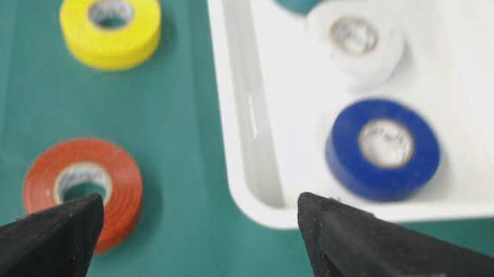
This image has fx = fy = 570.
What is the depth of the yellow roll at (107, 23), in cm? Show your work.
True size ≈ 7.2 cm
Opposite edges: (60, 23), (160, 23)
Size in pixels = 160 − 60 = 100 px
Depth = focal length × true size / size in pixels = 570 × 7.2 / 100 = 41.0 cm
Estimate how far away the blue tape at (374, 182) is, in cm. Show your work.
True size ≈ 7.2 cm
Opposite edges: (342, 111), (418, 187)
Size in pixels = √((418 − 342)² + (187 − 111)²) = 107 px
Depth = focal length × true size / size in pixels = 570 × 7.2 / 107 = 38.4 cm
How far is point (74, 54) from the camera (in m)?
0.42
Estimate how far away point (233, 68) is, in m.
0.39
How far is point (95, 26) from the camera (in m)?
0.41
